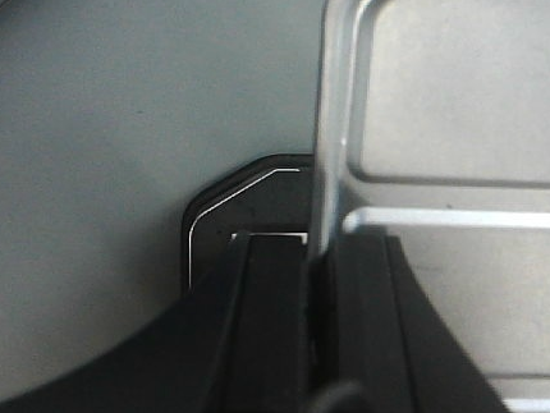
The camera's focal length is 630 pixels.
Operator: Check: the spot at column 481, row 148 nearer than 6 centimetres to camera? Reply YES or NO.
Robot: NO.
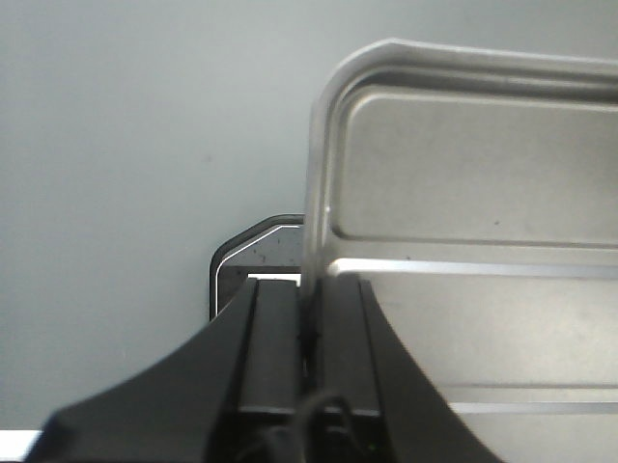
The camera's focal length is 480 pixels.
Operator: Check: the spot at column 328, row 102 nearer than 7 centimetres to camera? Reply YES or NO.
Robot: NO.
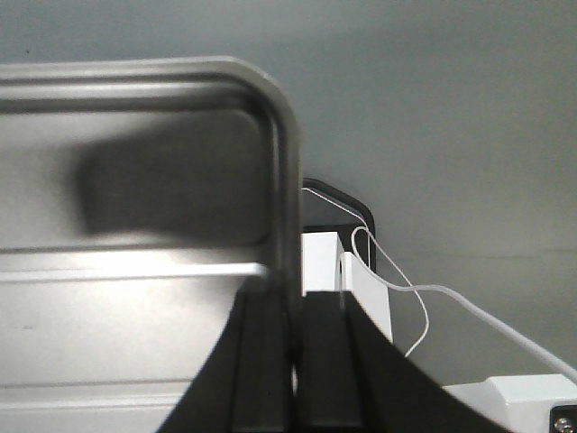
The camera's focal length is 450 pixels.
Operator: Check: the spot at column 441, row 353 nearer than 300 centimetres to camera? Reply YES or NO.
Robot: YES.
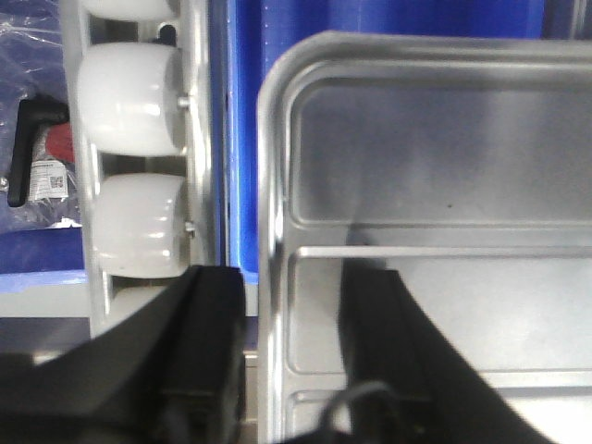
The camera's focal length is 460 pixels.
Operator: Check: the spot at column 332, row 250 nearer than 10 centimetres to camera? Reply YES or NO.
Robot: NO.
